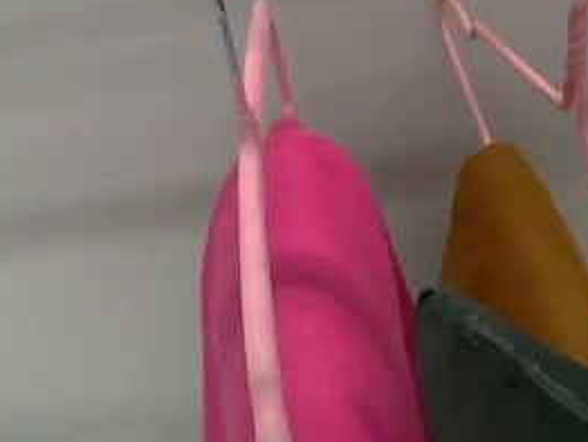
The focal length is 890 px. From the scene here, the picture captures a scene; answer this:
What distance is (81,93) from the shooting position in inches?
20.00

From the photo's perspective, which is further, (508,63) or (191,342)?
(191,342)

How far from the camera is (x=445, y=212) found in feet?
1.777

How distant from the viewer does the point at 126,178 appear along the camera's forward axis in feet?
1.781

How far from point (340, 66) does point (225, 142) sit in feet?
0.274

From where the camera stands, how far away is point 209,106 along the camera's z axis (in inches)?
19.99

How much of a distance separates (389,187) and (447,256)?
0.379 feet

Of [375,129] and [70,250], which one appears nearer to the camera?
[375,129]

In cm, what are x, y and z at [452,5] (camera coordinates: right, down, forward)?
(7.9, -10.9, 45.8)

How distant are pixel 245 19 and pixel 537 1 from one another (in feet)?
0.486

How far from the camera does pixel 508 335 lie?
12.1 cm

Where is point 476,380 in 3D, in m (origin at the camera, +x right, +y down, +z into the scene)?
(0.024, 0.021, 0.122)

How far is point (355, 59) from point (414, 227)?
11.9cm

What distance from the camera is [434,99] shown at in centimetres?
49.6

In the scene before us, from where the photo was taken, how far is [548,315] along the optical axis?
354 mm

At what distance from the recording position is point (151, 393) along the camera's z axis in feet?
2.181
